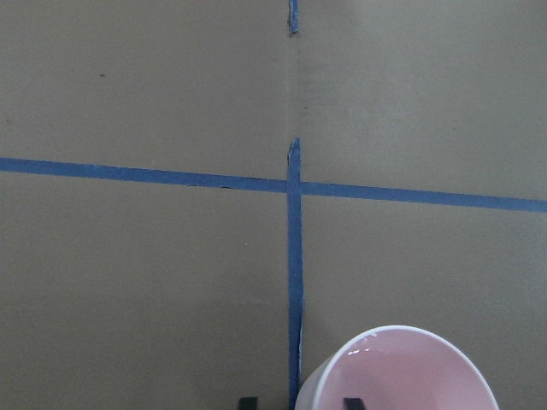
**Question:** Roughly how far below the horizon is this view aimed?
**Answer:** about 64 degrees

